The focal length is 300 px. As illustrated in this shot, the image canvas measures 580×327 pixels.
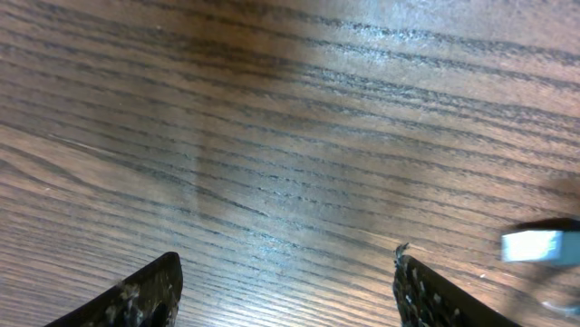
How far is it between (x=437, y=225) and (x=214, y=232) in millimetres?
85

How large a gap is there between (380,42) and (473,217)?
0.076 meters

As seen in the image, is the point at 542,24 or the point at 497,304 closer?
the point at 542,24

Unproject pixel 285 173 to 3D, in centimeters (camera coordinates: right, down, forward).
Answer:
(-0.2, 0.3, 10.2)

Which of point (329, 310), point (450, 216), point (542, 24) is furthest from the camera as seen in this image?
point (329, 310)

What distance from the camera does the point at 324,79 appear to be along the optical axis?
0.088m

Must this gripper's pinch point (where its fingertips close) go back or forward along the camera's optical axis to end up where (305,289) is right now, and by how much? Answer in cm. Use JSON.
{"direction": "forward", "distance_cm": 3.1}

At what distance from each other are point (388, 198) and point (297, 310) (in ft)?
0.221

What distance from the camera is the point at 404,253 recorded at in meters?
0.118

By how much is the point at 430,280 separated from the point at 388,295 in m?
0.062

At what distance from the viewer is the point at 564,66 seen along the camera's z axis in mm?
87

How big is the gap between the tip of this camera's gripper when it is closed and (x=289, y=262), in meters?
0.025

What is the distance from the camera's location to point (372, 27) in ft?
0.270

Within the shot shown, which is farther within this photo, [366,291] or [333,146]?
[366,291]

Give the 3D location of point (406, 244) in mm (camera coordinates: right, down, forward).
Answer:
(46, 32, 116)

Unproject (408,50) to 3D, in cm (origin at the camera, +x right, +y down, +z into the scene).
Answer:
(3.4, -3.3, 8.5)

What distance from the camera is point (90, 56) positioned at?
0.084 m

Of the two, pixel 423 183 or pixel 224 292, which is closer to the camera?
pixel 423 183

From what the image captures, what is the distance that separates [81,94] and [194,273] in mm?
78

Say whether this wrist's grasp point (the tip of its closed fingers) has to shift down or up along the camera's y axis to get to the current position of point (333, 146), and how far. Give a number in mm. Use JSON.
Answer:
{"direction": "up", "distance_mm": 39}

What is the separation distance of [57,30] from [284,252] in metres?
0.102

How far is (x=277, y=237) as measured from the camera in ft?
0.373

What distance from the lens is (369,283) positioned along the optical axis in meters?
0.126

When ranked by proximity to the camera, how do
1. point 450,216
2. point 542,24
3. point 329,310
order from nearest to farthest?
1. point 542,24
2. point 450,216
3. point 329,310

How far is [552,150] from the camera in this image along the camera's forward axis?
99 millimetres

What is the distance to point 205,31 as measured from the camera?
0.269ft

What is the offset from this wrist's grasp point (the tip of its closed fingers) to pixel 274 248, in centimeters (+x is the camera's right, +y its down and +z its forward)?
(-0.6, -0.1, 2.1)
